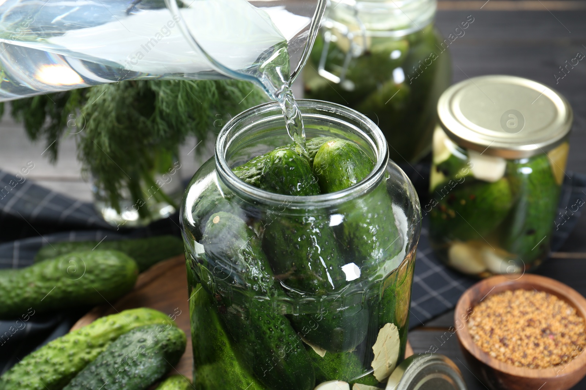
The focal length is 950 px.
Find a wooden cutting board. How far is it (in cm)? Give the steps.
Pixel: (162, 299)
Opposite edges: (96, 306), (411, 353)
Span in the image = √((411 − 96)² + (353 − 306)²) = 318 px
Physical span ≈ 20.2 cm
Distance from the camera = focal length × physical span / span in the image = 950 × 20.2 / 318 = 60.3 cm
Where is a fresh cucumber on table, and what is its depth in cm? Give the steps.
Pixel: (128, 247)
Opposite edges: (37, 252), (182, 248)
Span in the image = √((182 − 37)² + (252 − 248)²) = 145 px
Physical span ≈ 9.7 cm
Distance from the camera = focal length × physical span / span in the image = 950 × 9.7 / 145 = 63.6 cm
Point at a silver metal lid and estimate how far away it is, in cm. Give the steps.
Pixel: (504, 116)
Opposite edges: (438, 109), (571, 122)
Span in the image = √((571 − 438)² + (122 − 109)²) = 134 px
Physical span ≈ 8.6 cm
Distance from the camera = focal length × physical span / span in the image = 950 × 8.6 / 134 = 61.0 cm
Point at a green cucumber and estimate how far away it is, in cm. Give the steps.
Pixel: (313, 273)
Opposite edges: (289, 176), (341, 350)
Span in the image = √((341 − 289)² + (350 − 176)²) = 182 px
Physical span ≈ 8.8 cm
Distance from the camera = focal length × physical span / span in the image = 950 × 8.8 / 182 = 45.9 cm
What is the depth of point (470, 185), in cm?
60.5
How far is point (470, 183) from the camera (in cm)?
60.5
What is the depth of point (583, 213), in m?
0.679
